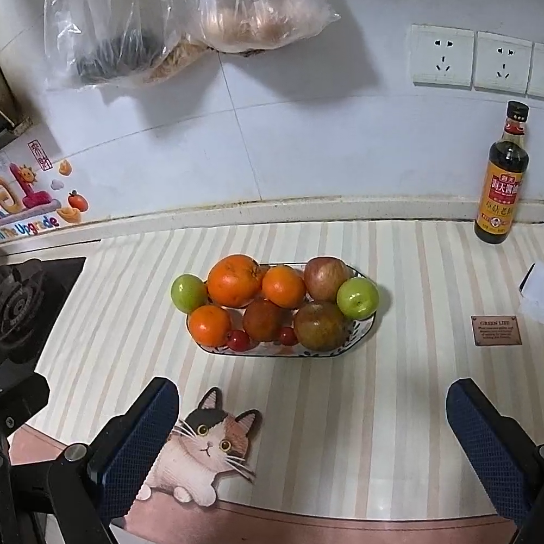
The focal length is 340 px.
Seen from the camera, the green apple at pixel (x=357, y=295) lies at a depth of 40.8 cm.
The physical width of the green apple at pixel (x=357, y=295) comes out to 5.2 cm.
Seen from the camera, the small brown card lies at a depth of 42.1 cm.
